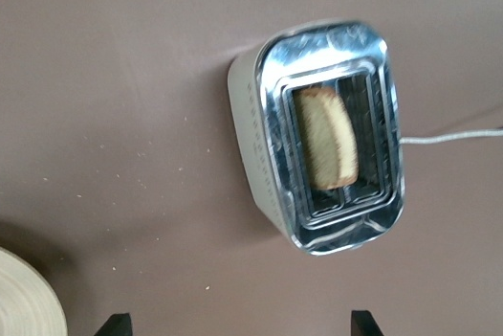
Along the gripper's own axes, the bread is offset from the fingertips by seven centimetres to the right, eight centimetres up and twenty-one centimetres forward.
